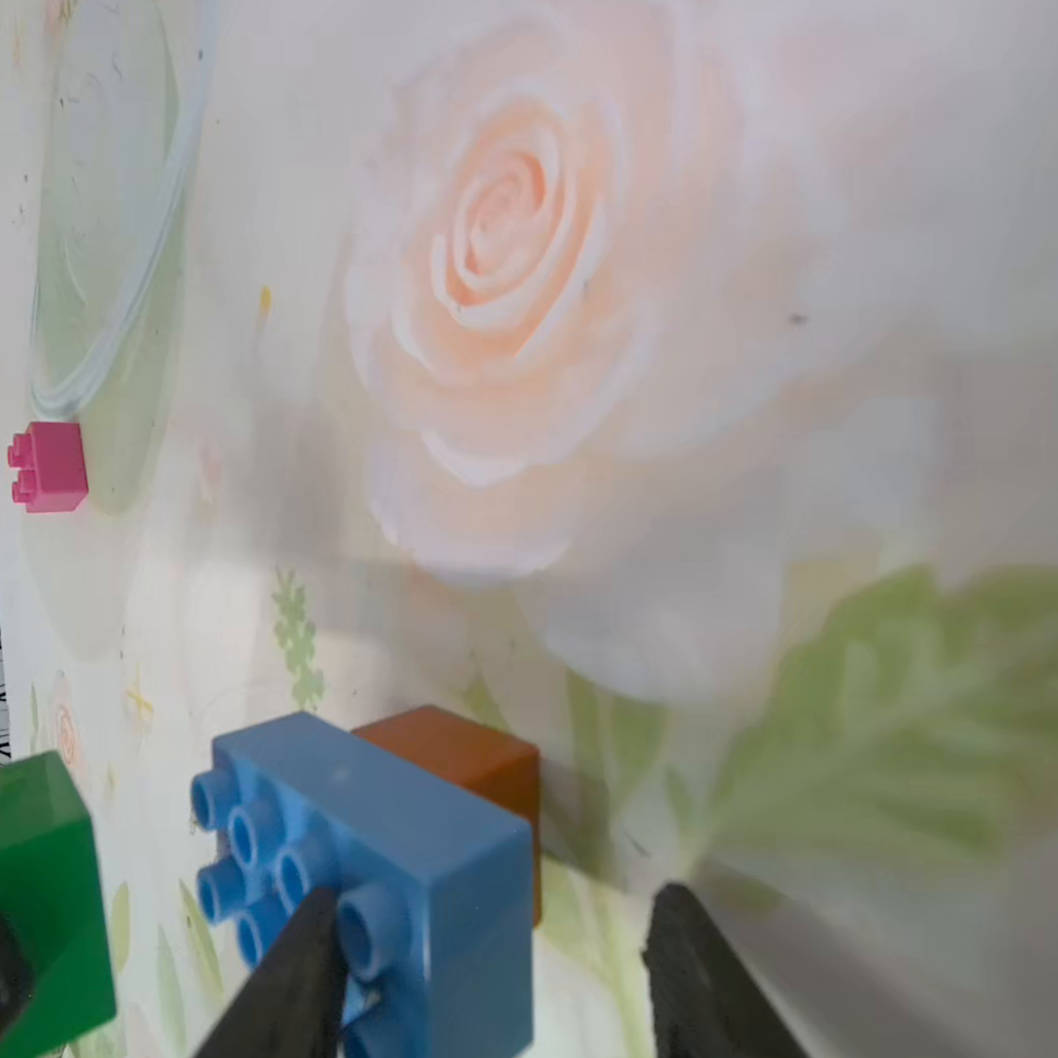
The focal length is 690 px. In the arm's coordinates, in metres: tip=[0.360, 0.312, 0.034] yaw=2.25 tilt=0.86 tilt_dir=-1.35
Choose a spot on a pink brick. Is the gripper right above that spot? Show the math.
Pink brick: at (46, 469)
Going straight down, the gripper lands at: (500, 910)
Gap right in the image ≈ -0.293 m
Gap up in the image ≈ 0.043 m
Image right, in the arm's axes = (cos(yaw), sin(yaw)) = (cos(2.25), sin(2.25)) = (-0.628, 0.778)
Image up, in the arm's axes = (-sin(yaw), cos(yaw)) = (-0.778, -0.628)
Move = gap right × image right + gap up × image up = -0.293 × (-0.628, 0.778) + 0.043 × (-0.778, -0.628) = (0.151, -0.255) m
Goal = tip + move = (0.360, 0.312) + (0.151, -0.255) = (0.511, 0.057) m
Distance to move = √(0.151² + (-0.255)²) = 0.296 m
Lined up (within 0.02 m)? 0.296 ≥ 0.02, so no
